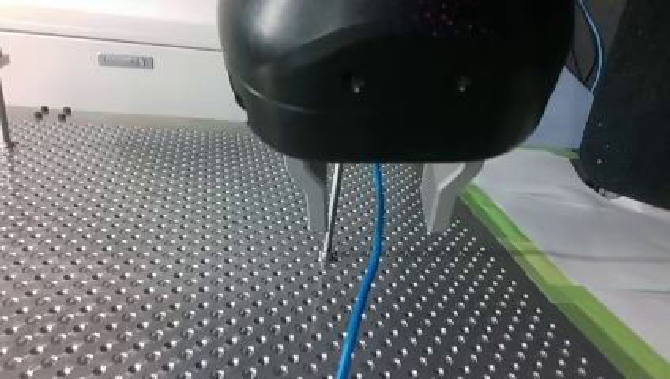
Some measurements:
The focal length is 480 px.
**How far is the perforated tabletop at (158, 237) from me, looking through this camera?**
0.441 m

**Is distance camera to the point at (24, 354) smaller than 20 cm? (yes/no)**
no

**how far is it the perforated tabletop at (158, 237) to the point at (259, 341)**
0.162 m

